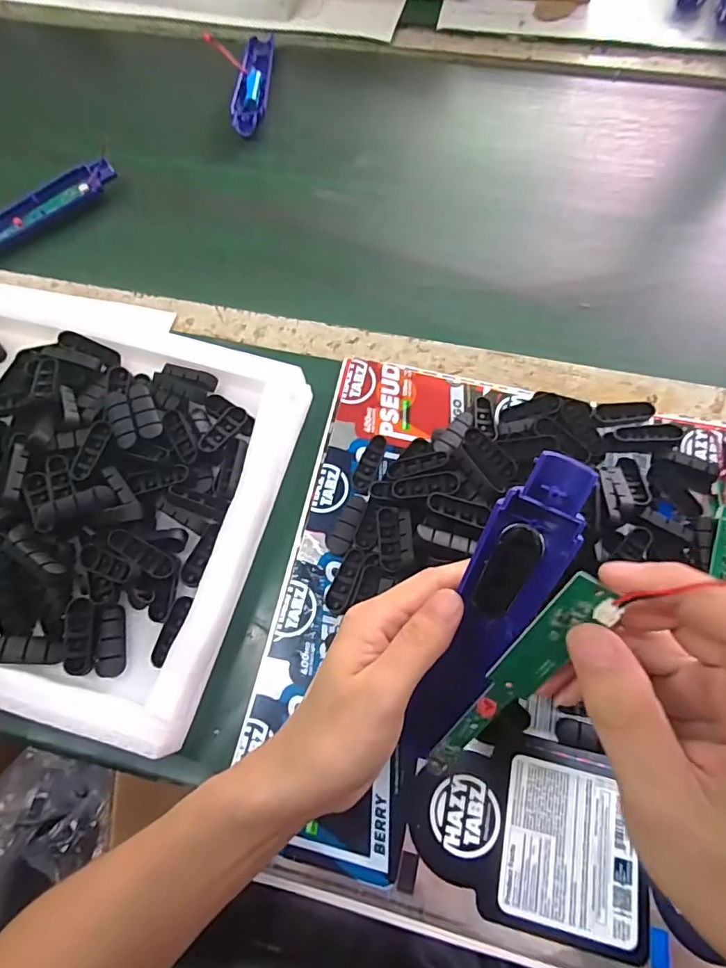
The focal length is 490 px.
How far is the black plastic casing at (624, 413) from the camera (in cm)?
39.3
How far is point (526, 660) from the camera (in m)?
0.207
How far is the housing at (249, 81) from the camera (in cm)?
57.8
